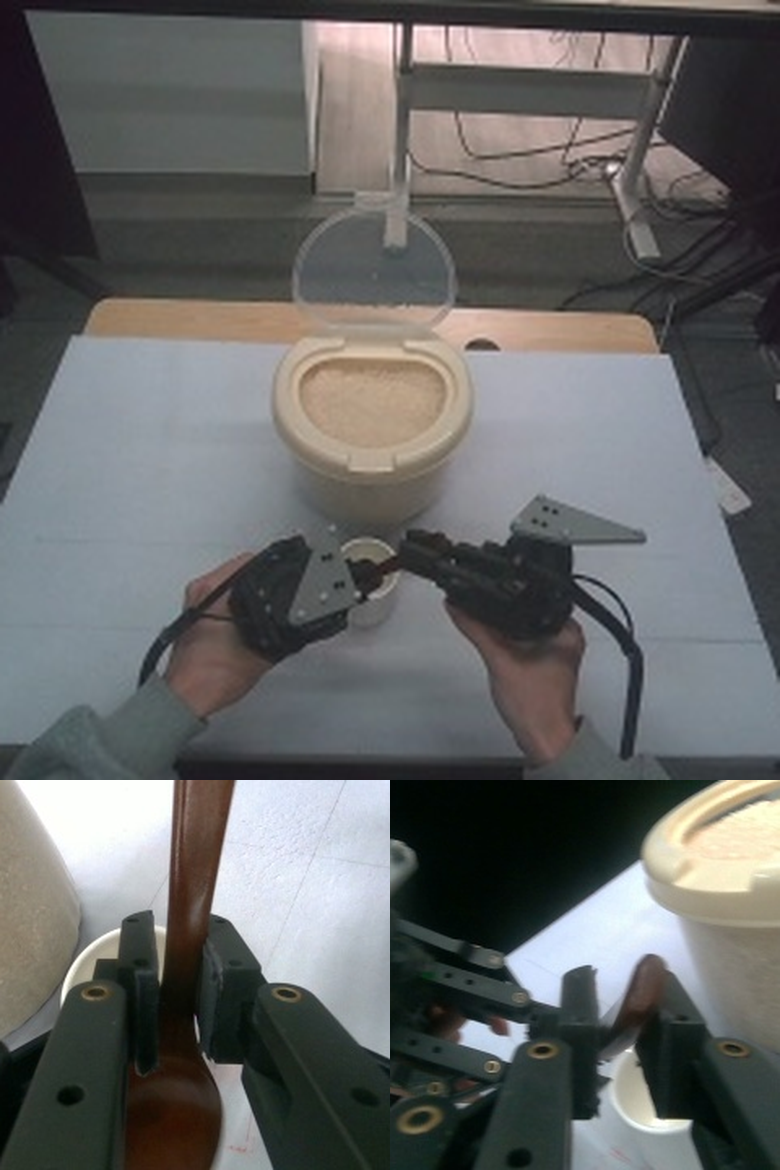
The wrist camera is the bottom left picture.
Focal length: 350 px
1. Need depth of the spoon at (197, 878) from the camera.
86mm
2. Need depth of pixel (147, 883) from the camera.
263mm
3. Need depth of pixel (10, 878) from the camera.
153mm
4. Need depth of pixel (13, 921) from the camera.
161mm
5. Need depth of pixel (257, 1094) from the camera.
81mm
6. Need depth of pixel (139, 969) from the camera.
84mm
